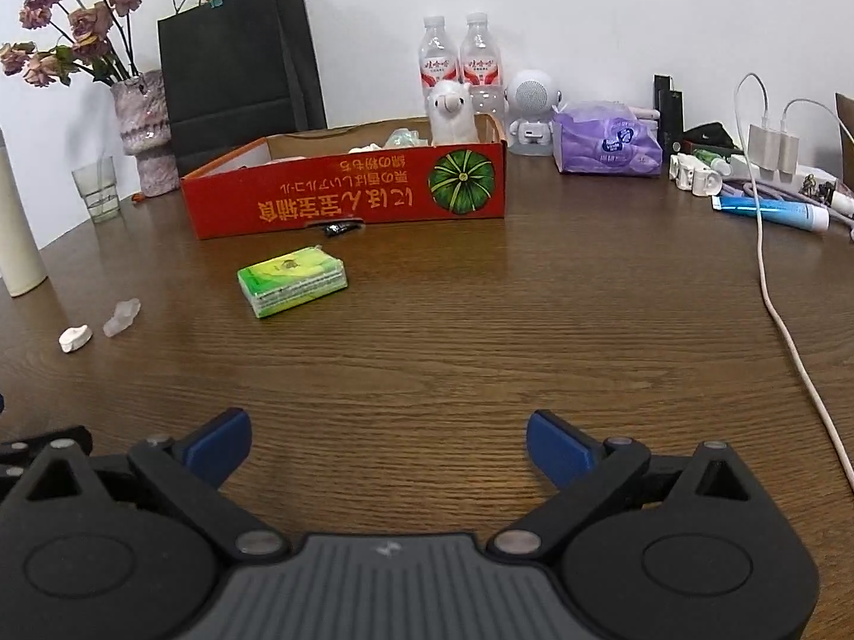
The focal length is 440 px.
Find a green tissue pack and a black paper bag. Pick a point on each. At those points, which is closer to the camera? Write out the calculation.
Green tissue pack: at (292, 279), depth ≈ 28.0 cm
Black paper bag: at (239, 62), depth ≈ 56.6 cm
Depths: 28.0 < 56.6
Closer to the camera: green tissue pack
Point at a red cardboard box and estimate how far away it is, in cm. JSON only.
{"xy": [236, 193], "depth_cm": 40.1}
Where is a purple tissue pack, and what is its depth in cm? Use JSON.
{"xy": [598, 138], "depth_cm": 45.9}
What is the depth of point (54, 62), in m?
0.51
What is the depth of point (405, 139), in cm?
48.5
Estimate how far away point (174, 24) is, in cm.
55.2
